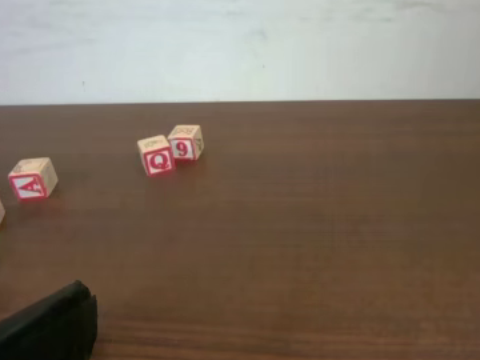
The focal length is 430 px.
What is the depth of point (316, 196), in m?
0.42
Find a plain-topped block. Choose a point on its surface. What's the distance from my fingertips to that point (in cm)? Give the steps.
Where the fingertips would meet: at (300, 308), depth ~ 9.5 cm
Plain-topped block: at (34, 179), depth ~ 42.1 cm
Forward = object depth - fingertip depth = 42.1 - 9.5 = 32.6 cm
Right of the fingertips ~ -26.2 cm
Down from the fingertips ~ -0.6 cm
Distance = sqrt(forward**2 + right**2 + down**2) = sqrt(32.6**2 + (-26.2)**2 + (-0.6)**2) = 41.8 cm
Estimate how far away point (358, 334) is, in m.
0.29
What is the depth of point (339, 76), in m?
0.61
